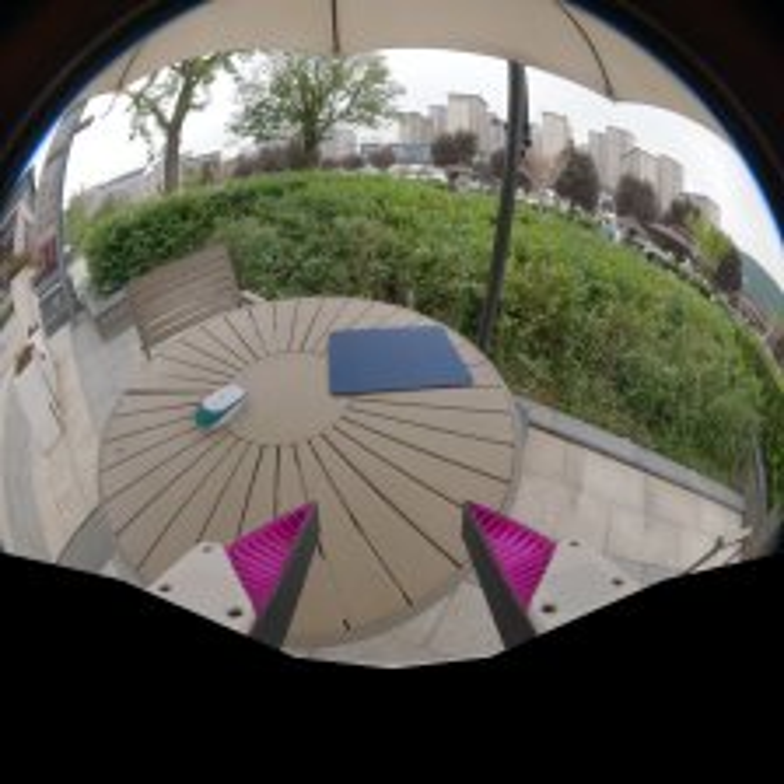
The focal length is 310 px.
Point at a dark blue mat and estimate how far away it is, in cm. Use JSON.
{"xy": [400, 358], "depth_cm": 57.5}
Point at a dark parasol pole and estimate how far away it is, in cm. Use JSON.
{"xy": [505, 211], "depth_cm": 76.2}
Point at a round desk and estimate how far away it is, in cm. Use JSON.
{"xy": [334, 474], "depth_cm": 37.8}
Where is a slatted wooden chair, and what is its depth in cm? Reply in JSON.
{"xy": [183, 295], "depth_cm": 92.4}
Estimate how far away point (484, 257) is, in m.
1.54
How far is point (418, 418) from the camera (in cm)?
46.6
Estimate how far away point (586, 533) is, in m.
1.03
